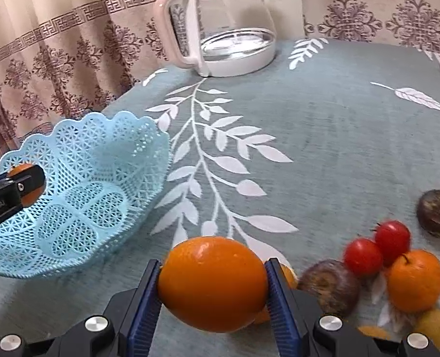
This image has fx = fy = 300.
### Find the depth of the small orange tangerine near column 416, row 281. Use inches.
5.5

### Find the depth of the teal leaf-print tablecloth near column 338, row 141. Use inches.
11.4

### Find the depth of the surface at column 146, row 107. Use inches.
16.3

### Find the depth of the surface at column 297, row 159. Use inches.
11.1

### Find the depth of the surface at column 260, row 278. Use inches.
4.0

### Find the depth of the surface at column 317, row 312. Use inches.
3.2

